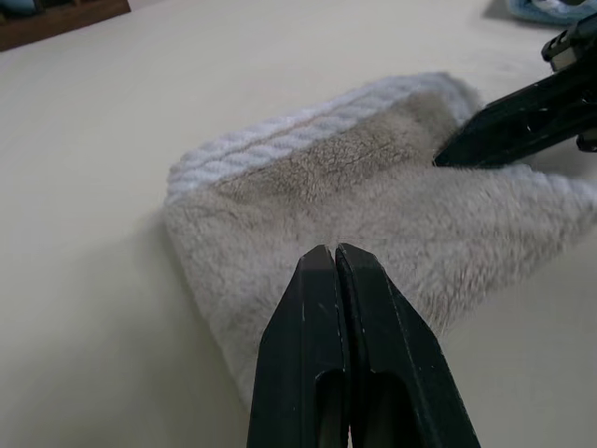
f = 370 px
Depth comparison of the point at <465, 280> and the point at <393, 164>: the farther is the point at <393, 164>.
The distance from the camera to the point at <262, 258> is 136 mm.
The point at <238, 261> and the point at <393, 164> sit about 78 mm from each other.
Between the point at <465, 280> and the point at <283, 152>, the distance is 86 mm.
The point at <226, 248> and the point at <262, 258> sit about 14 mm from each other.
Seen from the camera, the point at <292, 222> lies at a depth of 149 mm.
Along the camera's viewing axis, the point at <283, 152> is 156 mm out.
